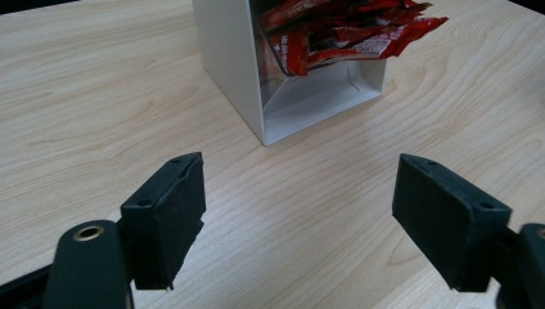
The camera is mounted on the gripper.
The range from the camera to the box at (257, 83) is 193 millimeters.
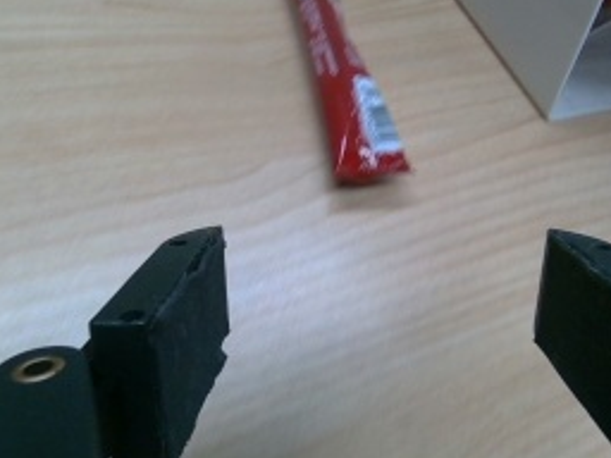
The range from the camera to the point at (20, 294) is 141 millimeters.
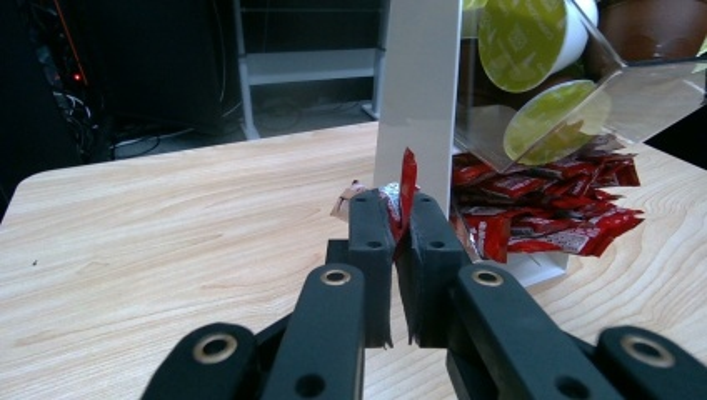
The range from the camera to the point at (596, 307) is 294 millimeters.
